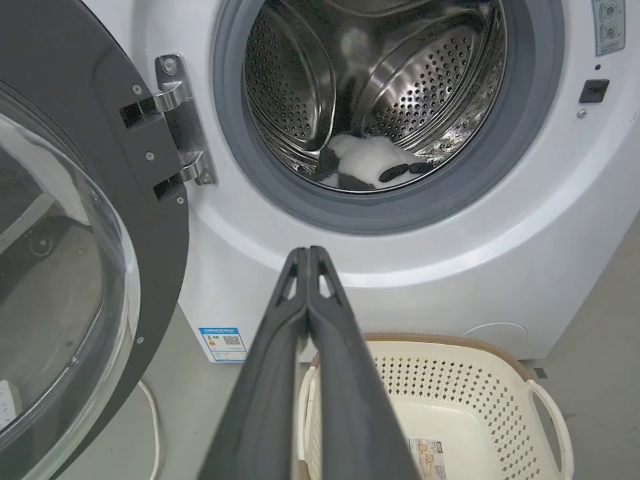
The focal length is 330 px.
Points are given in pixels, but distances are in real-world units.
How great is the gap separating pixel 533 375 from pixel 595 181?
396 mm

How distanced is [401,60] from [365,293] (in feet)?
1.577

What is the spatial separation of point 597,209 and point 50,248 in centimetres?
58.0

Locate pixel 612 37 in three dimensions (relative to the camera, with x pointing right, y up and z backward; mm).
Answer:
(275, 192, -310)

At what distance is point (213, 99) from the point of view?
1.191 ft

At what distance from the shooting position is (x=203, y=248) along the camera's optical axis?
1.515 ft

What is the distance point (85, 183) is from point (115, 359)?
0.146 m

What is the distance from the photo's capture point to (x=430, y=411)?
0.545m

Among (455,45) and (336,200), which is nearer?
(336,200)

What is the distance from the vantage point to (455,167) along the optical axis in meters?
0.442

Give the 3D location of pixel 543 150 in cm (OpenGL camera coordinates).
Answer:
(25.2, 10.1, -37.8)

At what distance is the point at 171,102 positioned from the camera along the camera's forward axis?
330mm

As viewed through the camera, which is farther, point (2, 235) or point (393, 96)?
point (393, 96)

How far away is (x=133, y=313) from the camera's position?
0.830ft

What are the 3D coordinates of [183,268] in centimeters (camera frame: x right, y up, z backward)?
(-16.4, -3.4, -38.4)

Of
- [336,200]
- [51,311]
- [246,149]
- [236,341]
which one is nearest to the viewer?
[51,311]

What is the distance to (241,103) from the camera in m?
0.364

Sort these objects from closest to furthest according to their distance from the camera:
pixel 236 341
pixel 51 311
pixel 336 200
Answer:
pixel 51 311 → pixel 336 200 → pixel 236 341

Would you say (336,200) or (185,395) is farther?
(185,395)

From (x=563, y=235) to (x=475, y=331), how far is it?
0.205 metres

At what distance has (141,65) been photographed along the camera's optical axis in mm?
332

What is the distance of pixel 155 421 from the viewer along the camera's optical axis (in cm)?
56.6

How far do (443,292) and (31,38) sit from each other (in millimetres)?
513
